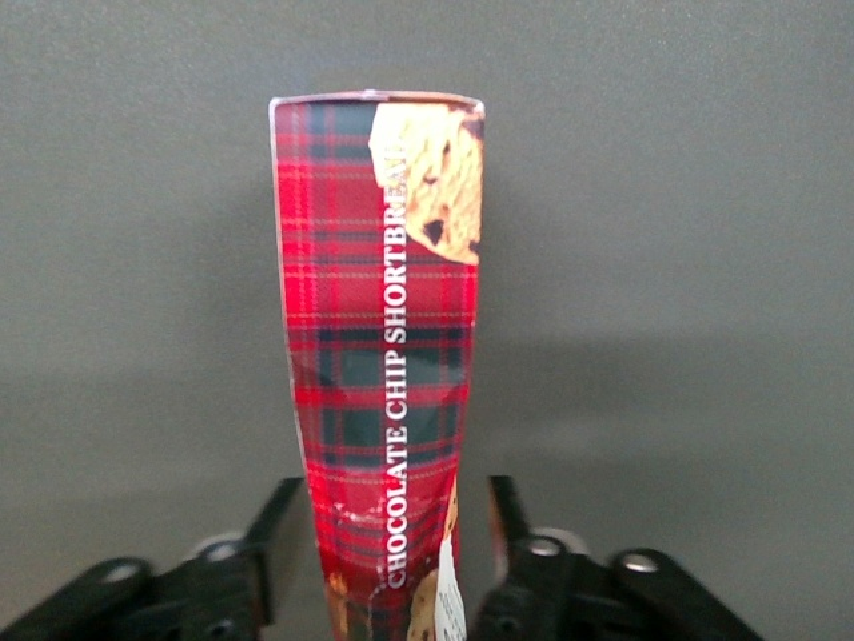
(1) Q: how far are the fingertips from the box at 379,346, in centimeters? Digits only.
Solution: 7.3
